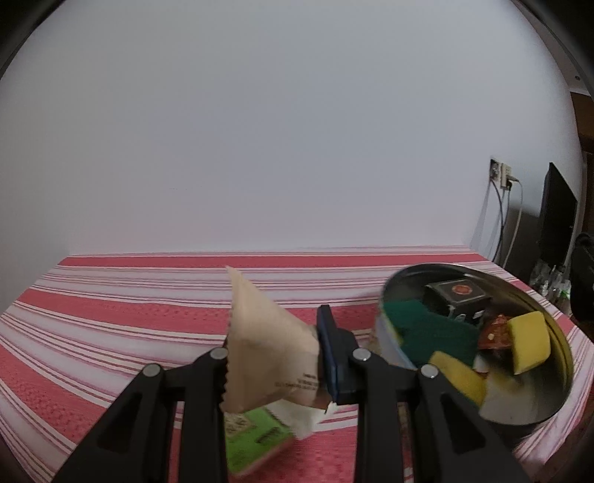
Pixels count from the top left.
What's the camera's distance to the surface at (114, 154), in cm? 33.6 cm
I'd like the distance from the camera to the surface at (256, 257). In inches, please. 17.7 in
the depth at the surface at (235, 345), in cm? 7.9 cm
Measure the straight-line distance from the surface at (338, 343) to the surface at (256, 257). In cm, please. 37.0 cm
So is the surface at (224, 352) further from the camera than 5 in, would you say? nope
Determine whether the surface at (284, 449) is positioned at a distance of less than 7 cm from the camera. nope
